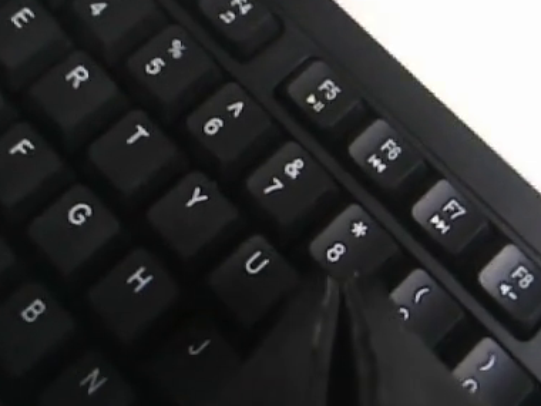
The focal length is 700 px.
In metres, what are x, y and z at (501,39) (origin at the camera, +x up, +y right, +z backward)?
(0.043, 0.061, -0.180)

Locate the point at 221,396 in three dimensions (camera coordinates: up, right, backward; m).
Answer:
(-0.021, -0.005, -0.079)

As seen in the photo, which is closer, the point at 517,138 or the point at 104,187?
the point at 104,187

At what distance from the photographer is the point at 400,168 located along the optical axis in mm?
147

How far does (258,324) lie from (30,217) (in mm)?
52

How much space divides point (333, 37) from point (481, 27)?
0.049m

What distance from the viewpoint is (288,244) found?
0.146 metres

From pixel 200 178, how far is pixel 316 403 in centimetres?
8.0

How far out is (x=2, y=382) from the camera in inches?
5.64

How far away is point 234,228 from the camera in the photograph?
147 mm

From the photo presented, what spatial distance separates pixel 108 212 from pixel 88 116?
0.071 ft

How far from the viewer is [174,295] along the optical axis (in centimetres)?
14.4

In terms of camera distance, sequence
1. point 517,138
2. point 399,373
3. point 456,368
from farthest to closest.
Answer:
point 517,138 > point 456,368 > point 399,373

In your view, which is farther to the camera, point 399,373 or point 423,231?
point 423,231

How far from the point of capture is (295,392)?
79mm

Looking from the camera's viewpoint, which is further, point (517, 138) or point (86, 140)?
point (517, 138)

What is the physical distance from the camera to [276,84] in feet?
0.512

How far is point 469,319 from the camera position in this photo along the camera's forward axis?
14.1 cm

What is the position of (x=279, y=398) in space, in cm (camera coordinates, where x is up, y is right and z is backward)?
(-2.1, 0.1, -7.7)

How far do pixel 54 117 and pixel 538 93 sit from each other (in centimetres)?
11.8

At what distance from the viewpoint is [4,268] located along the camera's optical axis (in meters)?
0.147

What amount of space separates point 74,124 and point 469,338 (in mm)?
93

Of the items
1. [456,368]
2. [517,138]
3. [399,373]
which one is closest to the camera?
[399,373]
